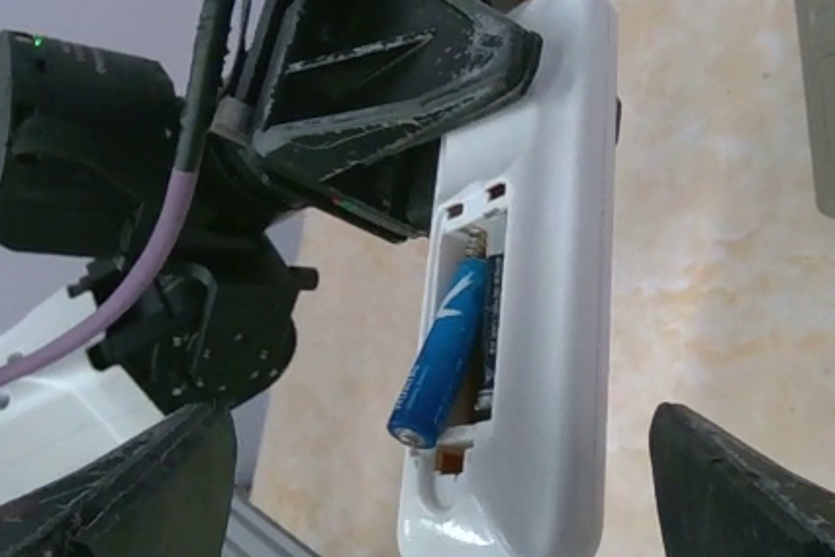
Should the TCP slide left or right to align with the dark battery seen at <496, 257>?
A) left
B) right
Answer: B
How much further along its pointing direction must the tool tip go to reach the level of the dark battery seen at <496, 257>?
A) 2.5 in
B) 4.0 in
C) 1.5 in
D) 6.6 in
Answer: C
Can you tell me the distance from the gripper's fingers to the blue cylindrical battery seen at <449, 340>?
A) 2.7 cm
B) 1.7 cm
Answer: A
